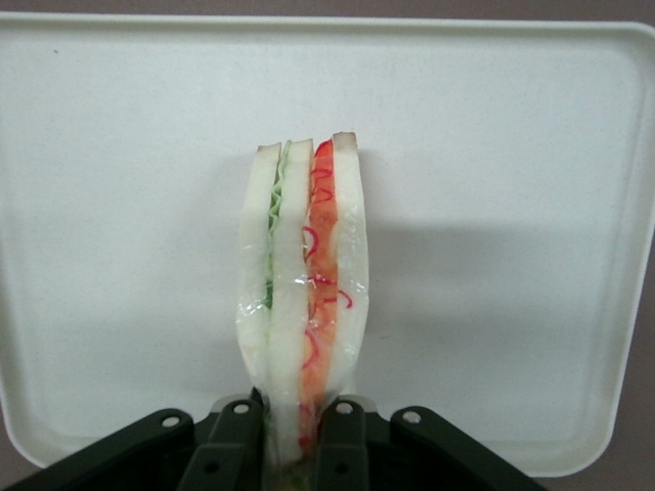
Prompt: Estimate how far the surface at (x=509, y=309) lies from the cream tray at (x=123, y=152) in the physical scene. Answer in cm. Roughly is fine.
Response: ~24 centimeters

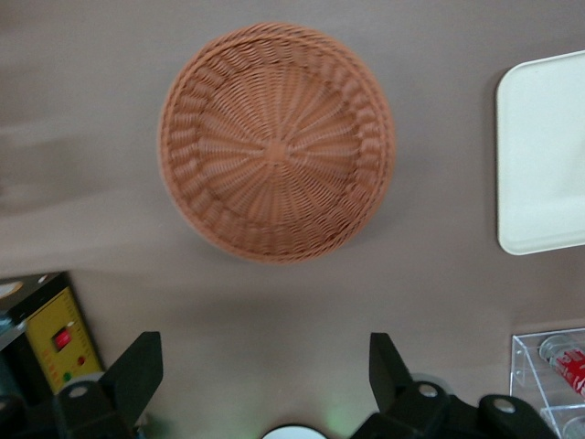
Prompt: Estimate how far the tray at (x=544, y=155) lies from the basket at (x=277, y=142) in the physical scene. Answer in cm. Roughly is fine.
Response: ~37 centimeters

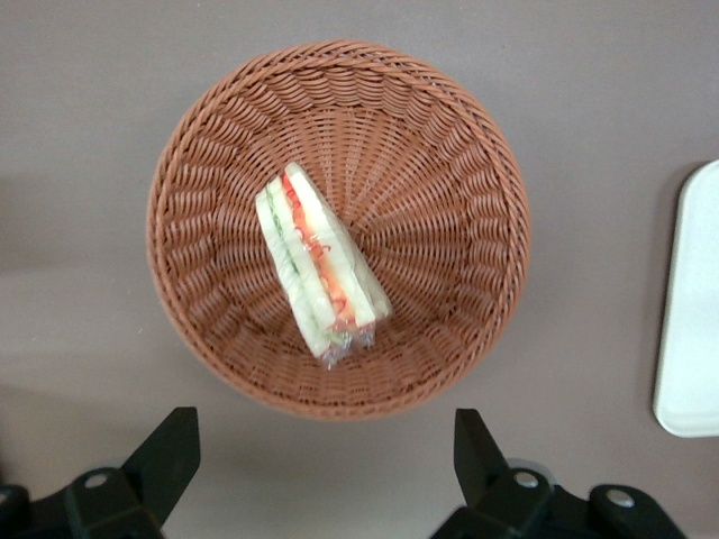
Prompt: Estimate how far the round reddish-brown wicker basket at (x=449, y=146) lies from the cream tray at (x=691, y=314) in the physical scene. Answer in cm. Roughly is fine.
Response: ~28 centimeters

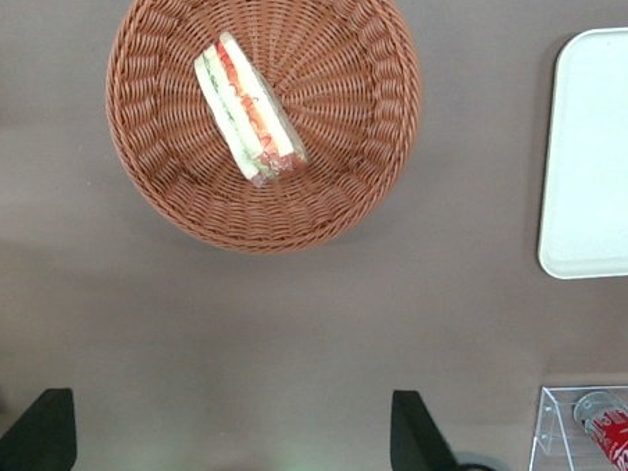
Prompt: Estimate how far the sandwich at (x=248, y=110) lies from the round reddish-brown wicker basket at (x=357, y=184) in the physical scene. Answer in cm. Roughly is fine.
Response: ~15 centimeters

